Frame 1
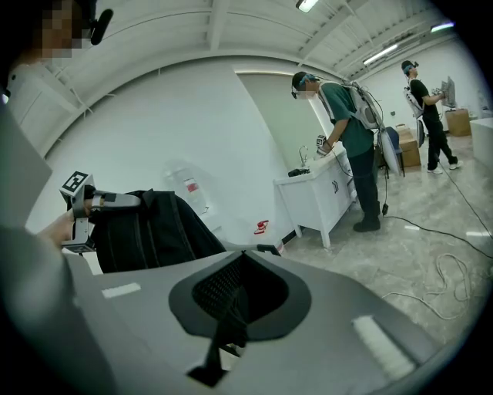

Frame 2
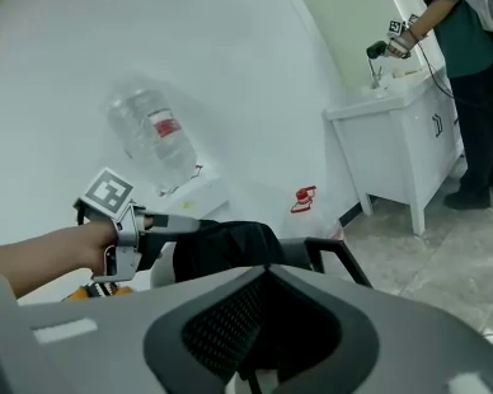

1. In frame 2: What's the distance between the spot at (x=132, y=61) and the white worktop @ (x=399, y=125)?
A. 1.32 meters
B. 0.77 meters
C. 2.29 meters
A. 1.32 meters
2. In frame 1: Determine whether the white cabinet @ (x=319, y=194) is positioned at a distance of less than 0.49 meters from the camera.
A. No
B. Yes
A. No
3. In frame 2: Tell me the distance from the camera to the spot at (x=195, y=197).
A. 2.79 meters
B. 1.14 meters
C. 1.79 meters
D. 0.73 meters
D. 0.73 meters
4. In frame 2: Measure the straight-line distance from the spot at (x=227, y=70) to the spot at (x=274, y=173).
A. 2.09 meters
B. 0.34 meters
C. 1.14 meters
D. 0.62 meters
D. 0.62 meters
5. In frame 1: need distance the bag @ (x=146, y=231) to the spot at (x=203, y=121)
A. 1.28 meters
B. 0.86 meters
A. 1.28 meters
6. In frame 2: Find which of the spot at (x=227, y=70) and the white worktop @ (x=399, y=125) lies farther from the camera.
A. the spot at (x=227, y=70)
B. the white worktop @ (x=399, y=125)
A. the spot at (x=227, y=70)
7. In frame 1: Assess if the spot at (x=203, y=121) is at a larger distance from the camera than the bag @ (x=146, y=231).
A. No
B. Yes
B. Yes
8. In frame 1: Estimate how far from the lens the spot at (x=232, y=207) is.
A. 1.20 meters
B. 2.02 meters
A. 1.20 meters
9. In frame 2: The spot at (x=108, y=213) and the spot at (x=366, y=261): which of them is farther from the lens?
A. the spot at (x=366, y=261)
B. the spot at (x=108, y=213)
A. the spot at (x=366, y=261)
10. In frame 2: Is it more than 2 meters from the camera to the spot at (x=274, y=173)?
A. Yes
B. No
B. No
